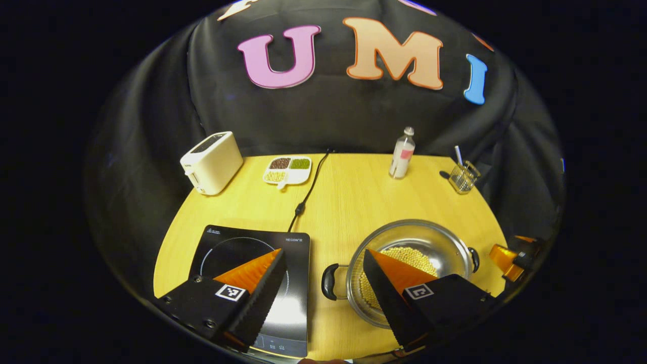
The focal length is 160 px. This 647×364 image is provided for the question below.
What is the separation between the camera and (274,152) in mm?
682

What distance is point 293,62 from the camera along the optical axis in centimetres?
38.5

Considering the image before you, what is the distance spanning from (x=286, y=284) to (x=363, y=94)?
61.2 cm

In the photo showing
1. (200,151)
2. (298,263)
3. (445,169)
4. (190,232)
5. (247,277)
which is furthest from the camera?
(445,169)

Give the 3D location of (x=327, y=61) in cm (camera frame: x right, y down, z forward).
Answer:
(1.6, -44.0, 37.6)

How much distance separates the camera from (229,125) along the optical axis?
58.9 centimetres

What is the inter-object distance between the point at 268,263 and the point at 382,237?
0.239 meters

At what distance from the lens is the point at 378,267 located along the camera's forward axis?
0.116 m

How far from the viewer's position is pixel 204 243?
0.922ft

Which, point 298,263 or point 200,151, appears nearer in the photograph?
point 298,263

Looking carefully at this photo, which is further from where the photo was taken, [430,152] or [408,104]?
[430,152]

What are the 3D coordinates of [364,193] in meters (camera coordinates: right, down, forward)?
(0.125, 0.034, 0.477)

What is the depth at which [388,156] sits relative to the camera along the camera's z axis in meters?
0.622

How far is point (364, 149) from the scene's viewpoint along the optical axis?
0.617 meters

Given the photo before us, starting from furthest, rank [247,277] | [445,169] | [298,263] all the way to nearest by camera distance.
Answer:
[445,169] → [298,263] → [247,277]

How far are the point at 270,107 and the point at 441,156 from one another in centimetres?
79.4

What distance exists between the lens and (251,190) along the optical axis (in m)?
0.494

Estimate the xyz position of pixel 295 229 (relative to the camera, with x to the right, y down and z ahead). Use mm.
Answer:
(-67, 129, 379)

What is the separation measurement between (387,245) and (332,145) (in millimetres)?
467

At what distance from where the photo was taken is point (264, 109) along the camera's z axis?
0.531 metres

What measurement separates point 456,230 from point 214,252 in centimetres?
62.3

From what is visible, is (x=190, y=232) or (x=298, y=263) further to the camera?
(x=190, y=232)

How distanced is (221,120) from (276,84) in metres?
0.324
